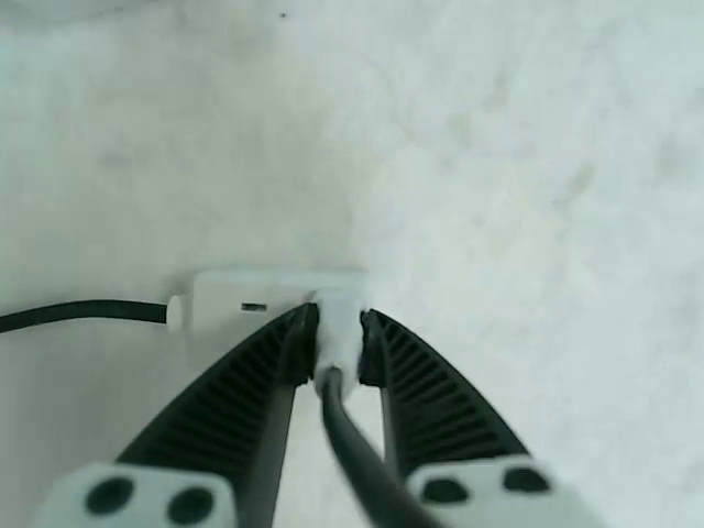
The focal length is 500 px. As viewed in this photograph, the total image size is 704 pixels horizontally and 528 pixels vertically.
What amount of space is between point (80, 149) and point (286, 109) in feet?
0.19

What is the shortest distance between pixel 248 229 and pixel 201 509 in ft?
0.26

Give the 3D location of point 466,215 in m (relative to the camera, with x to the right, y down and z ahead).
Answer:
(0.033, -0.011, 0.135)

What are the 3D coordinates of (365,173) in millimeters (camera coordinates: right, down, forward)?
(5, -22, 134)

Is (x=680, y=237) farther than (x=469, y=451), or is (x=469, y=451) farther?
(x=680, y=237)

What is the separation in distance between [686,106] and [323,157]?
9.4cm

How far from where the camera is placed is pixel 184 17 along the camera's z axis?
0.13 meters

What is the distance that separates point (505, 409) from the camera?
0.473ft

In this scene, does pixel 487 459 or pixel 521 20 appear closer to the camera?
pixel 487 459

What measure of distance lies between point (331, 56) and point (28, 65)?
3.17 inches

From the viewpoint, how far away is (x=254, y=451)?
87 millimetres

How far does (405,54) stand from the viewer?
128mm

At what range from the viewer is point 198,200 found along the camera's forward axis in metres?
0.14

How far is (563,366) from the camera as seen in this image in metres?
0.14

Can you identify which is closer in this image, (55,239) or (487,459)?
(487,459)

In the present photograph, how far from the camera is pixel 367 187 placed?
0.14m

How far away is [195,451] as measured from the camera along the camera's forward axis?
3.35 inches

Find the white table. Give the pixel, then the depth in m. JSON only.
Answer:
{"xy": [528, 166], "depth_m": 0.132}
